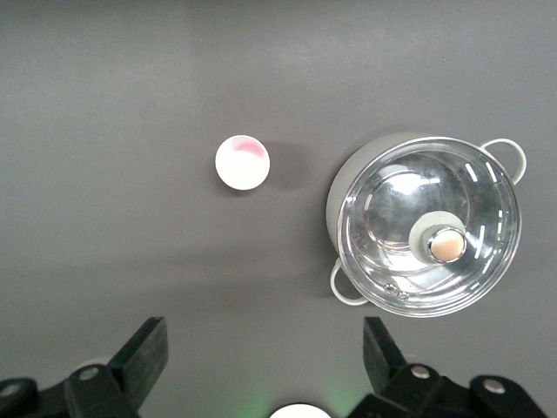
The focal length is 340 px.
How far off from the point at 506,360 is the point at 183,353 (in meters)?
0.609

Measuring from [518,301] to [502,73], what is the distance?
15.51 inches

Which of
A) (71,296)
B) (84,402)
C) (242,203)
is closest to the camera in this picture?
(84,402)

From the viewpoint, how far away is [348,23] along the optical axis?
50.5 cm

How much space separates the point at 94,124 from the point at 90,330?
37.5cm

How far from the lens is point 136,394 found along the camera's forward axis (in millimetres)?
122

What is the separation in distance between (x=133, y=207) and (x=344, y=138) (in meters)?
0.371

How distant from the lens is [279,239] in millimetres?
581

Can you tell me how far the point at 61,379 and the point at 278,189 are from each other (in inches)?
22.11

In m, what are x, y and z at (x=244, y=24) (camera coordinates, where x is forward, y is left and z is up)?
(0.507, 0.056, 0.281)

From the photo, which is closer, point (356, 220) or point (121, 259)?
point (356, 220)

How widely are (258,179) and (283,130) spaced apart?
107 mm

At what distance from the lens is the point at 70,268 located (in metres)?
0.597

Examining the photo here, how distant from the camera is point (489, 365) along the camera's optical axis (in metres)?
0.628

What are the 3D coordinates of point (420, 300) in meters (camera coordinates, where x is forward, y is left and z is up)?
(0.459, -0.192, -0.123)

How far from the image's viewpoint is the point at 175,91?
530 millimetres

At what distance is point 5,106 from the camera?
1.762 feet

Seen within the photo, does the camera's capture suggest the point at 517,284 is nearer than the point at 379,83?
No

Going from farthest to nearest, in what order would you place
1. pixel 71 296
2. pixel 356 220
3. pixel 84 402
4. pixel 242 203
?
pixel 71 296, pixel 242 203, pixel 356 220, pixel 84 402

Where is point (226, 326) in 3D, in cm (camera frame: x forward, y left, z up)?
(61.8, 10.0, -21.5)

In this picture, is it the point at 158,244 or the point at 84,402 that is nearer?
the point at 84,402

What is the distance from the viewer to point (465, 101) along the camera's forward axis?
1.729 ft

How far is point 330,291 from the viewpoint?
0.601 meters
